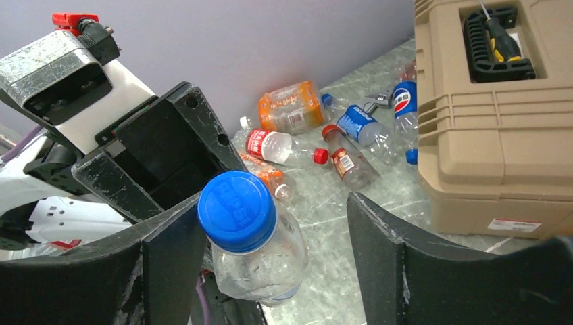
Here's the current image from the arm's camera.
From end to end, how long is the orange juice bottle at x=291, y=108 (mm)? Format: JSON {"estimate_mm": 193}
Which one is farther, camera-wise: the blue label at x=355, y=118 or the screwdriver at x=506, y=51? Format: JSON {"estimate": "blue label"}
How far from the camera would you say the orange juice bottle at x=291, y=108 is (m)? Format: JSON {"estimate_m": 0.657}
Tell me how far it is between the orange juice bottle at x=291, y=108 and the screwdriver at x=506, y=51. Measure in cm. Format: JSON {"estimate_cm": 39.7}
